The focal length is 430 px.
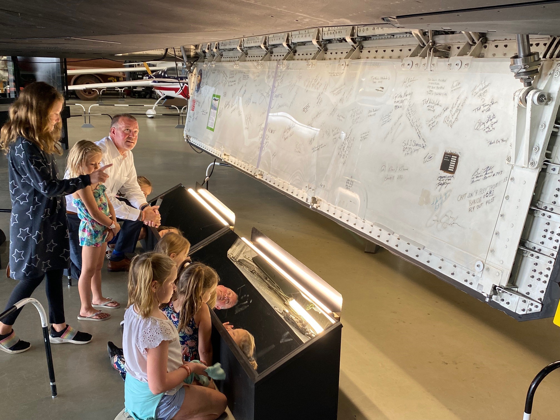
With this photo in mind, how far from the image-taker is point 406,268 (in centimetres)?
537

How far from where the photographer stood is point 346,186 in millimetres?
4430

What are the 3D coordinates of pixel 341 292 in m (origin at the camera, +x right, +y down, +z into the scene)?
(0.65, 0.87, 4.61)

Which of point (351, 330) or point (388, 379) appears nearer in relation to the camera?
point (388, 379)

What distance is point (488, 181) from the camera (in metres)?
3.01

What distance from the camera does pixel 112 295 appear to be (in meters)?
4.26

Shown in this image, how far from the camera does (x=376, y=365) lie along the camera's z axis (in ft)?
11.1

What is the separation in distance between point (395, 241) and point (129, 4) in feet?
9.24

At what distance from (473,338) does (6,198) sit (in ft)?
23.5

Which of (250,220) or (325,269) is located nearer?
(325,269)

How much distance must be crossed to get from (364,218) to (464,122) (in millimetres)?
1284

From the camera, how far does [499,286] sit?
2.87 meters

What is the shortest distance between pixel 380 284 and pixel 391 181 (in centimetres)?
147

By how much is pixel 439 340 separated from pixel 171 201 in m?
3.28

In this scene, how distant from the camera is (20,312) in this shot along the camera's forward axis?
3805 mm

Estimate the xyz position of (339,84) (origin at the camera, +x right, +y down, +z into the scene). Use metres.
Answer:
(0.65, -1.37, 4.75)

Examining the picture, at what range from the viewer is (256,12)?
1.67 metres

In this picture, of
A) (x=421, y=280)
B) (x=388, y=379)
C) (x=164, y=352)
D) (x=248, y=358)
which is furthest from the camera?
(x=421, y=280)

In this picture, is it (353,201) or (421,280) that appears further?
(421,280)

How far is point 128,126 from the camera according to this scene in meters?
4.09

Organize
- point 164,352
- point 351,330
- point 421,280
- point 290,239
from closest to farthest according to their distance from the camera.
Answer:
point 164,352 < point 351,330 < point 421,280 < point 290,239

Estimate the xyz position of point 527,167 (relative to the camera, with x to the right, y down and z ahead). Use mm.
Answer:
(1543, -268, 2717)

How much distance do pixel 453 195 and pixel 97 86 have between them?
2182 centimetres
